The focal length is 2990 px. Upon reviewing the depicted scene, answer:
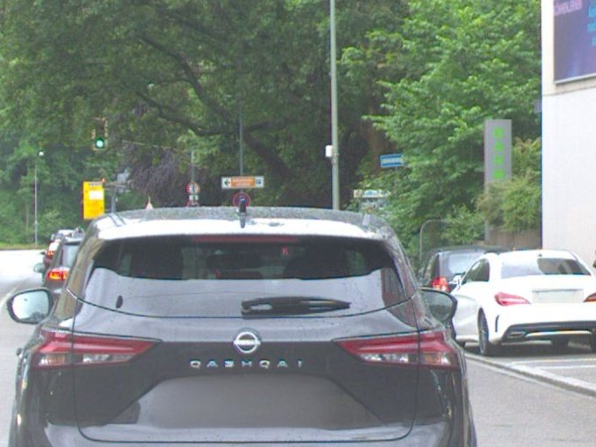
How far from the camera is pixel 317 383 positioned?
35.3 ft

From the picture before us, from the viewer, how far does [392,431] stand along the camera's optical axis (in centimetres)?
1074

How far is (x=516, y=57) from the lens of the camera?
222 feet

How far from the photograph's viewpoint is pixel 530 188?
58921 mm

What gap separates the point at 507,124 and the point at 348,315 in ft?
185

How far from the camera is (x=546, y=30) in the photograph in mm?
67713

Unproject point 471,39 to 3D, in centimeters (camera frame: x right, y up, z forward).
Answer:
(396, 415, 6799)

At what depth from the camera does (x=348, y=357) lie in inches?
422

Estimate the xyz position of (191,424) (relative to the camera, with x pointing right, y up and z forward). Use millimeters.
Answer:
(-384, -721, 10748)

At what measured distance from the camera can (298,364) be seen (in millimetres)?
10731

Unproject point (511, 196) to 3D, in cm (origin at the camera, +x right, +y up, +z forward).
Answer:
(437, 56, 6087)

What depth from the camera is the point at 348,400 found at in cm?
1063

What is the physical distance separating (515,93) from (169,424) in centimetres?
5716

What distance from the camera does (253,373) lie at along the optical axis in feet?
35.3
